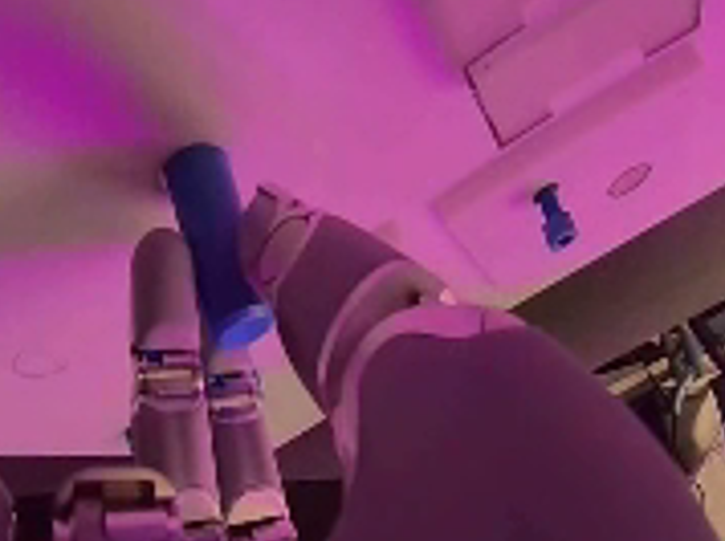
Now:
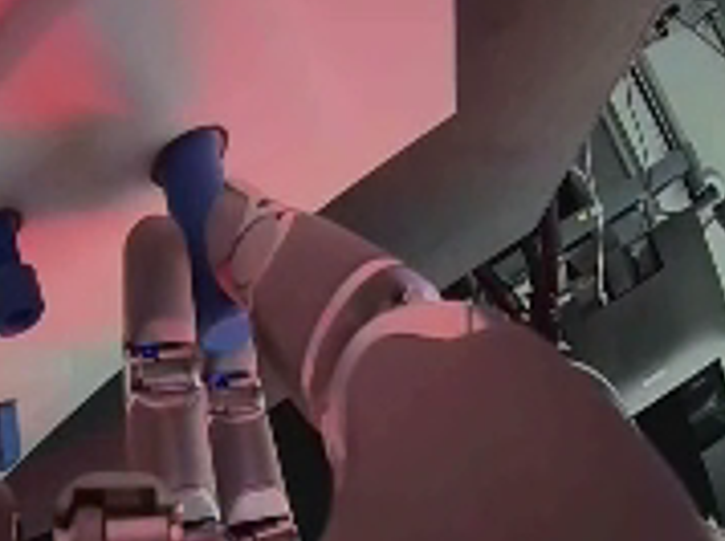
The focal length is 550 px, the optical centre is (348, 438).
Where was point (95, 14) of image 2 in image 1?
[633, 101]
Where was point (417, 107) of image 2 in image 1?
[715, 173]
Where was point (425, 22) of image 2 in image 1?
out of view
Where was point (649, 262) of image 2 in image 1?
out of view
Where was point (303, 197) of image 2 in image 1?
[641, 221]
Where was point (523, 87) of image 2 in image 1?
out of view
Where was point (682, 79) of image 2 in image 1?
out of view
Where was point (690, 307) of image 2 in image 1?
out of view
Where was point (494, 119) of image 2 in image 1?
out of view
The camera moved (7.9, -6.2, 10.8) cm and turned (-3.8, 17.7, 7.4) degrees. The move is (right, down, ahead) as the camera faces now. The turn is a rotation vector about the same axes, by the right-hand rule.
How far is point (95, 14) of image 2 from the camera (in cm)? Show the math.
Match in image 1: (633, 101)
Lens distortion: too large to triangulate
Depth by eye ≈ 8.0 cm
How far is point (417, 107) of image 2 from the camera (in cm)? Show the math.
Match in image 1: (715, 173)
Lens distortion: too large to triangulate
Depth by eye ≈ 19.7 cm
